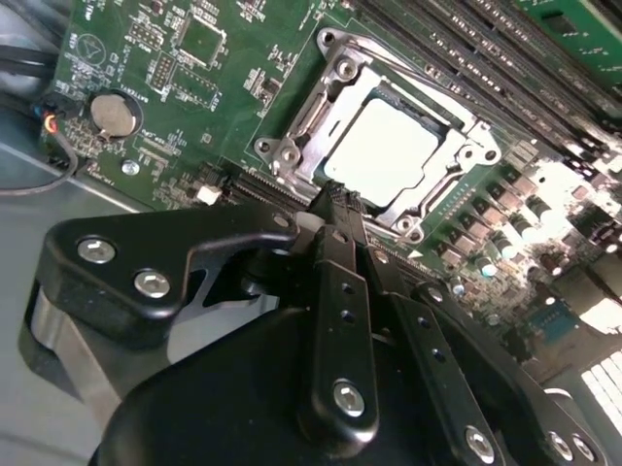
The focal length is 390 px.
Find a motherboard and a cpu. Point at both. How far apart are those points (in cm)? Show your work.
Motherboard: pixel (209, 87), depth ≈ 17.3 cm
Cpu: pixel (381, 148), depth ≈ 17.7 cm
Gap across the image ≈ 8.2 cm
Depth gap = 17.7 - 17.3 = 0.4 cm
Total distance = √(gap across the image² + depth gap²) = √(8.2² + 0.4²) = 8.2 cm
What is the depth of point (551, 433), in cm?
7.9
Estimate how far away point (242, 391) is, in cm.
6.3
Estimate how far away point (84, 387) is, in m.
0.066
